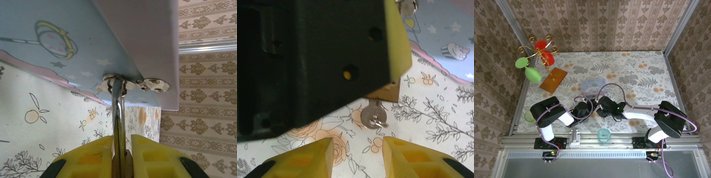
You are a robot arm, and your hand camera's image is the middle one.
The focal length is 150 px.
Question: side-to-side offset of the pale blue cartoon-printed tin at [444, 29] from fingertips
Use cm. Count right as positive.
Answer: 8.6

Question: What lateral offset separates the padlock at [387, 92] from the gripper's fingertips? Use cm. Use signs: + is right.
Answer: 1.6

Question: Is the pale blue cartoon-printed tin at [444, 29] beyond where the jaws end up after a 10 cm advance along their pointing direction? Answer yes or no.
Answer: no

